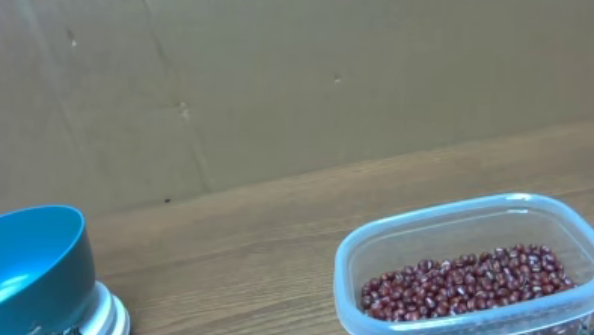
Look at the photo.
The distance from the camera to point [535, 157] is 52.8 cm.
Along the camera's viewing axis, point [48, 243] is 43.7 cm out.
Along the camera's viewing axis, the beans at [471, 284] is 30.5 cm out.
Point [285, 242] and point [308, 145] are 16.8 cm apart.
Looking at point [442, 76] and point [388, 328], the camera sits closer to point [388, 328].
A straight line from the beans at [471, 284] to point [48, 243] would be 35.2 cm long.
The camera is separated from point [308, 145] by 62.4 cm.
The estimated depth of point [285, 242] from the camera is 49.4 cm.
